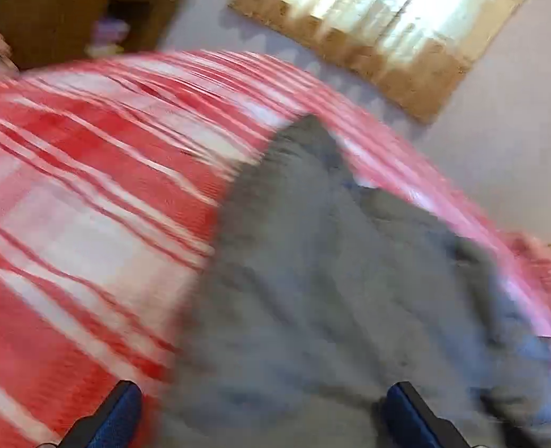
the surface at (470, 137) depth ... 189.6 cm
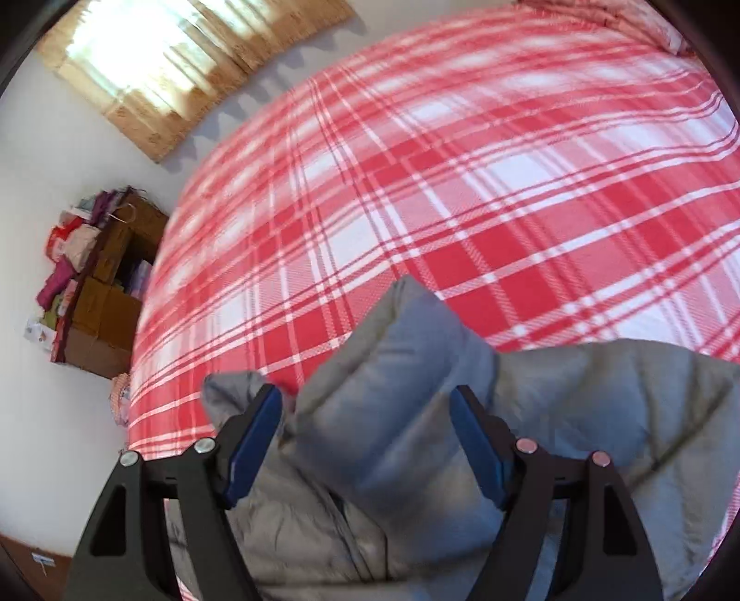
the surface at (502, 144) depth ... 19.6 cm
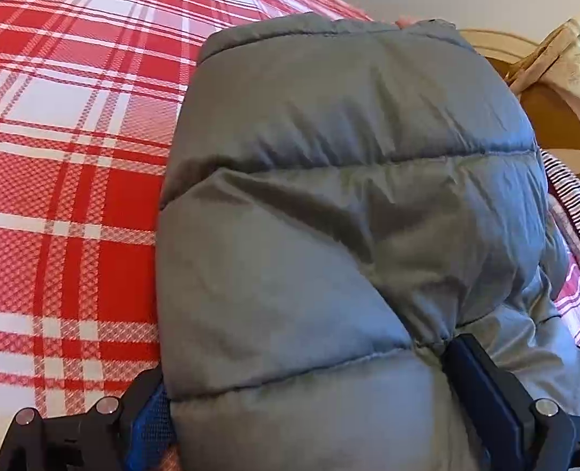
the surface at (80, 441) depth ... 5.2 cm
